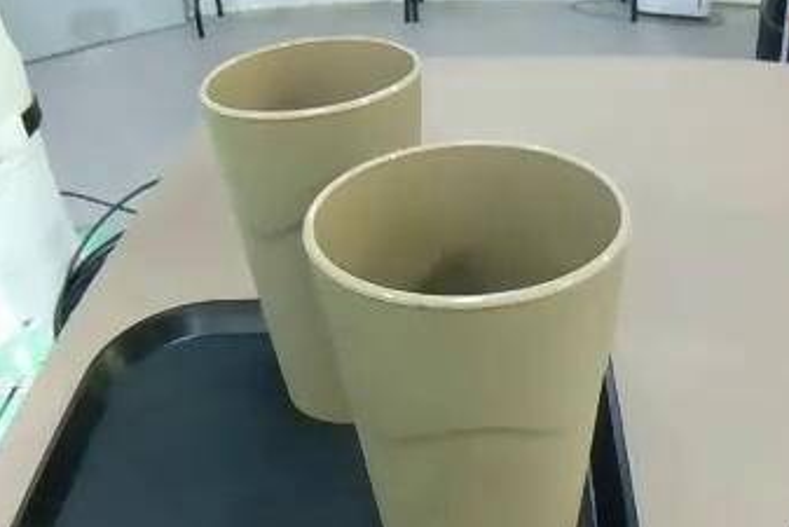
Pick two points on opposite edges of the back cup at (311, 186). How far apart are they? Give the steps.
True span ≈ 16.7 cm
Edges: (311, 40), (311, 415)
Span in the image = 415 - 40 = 375 px
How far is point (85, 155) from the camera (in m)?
2.620
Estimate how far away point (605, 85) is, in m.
0.706
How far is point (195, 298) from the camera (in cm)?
46.9
